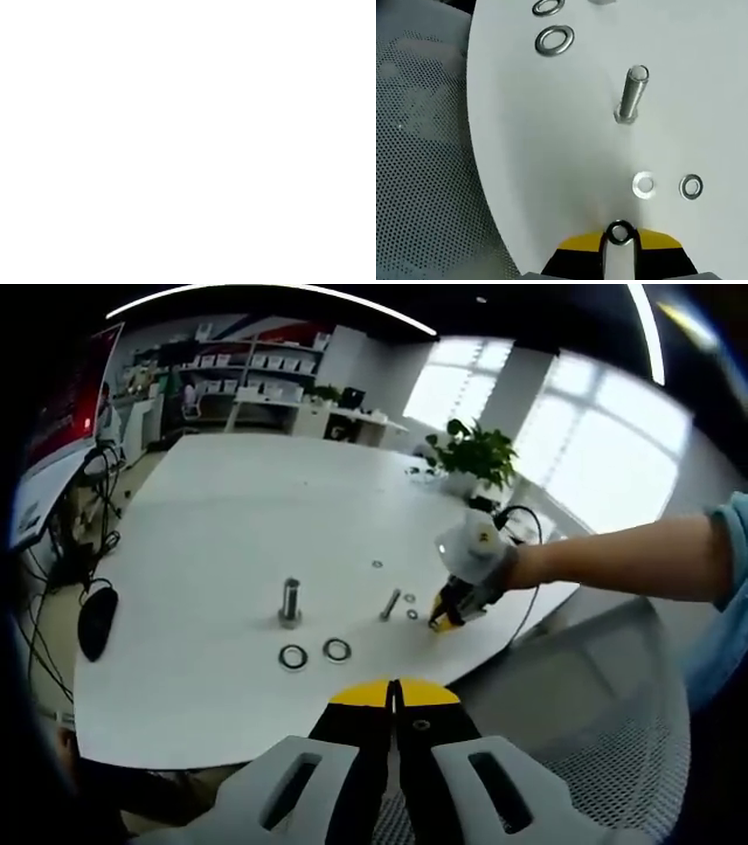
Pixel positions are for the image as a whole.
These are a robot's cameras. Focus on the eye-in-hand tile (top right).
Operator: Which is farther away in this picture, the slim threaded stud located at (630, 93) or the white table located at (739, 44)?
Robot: white table
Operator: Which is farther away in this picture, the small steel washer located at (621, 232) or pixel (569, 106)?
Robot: pixel (569, 106)
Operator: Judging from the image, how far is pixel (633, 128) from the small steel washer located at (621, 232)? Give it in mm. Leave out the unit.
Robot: 77
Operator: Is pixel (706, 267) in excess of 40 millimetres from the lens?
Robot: Yes.
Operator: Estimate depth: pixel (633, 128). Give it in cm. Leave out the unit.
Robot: 12.5
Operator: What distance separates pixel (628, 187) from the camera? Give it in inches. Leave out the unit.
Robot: 4.7
